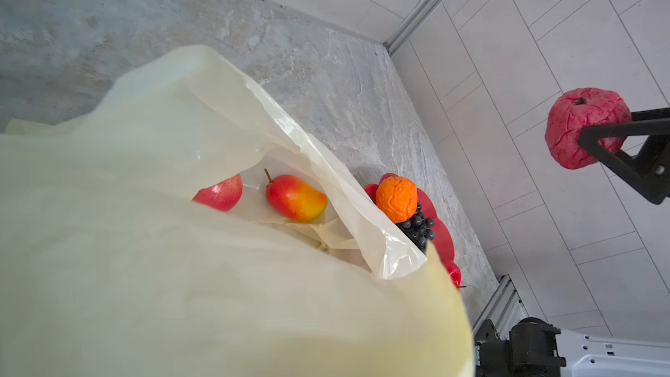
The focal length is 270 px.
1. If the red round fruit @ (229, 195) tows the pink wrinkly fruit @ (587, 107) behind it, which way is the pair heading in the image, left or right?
Left.
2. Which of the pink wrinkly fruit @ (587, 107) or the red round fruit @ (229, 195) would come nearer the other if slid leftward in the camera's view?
The pink wrinkly fruit.
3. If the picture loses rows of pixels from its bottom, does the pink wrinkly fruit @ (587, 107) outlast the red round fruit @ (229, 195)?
Yes.
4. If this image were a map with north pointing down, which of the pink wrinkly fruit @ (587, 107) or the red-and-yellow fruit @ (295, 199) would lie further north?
The red-and-yellow fruit.
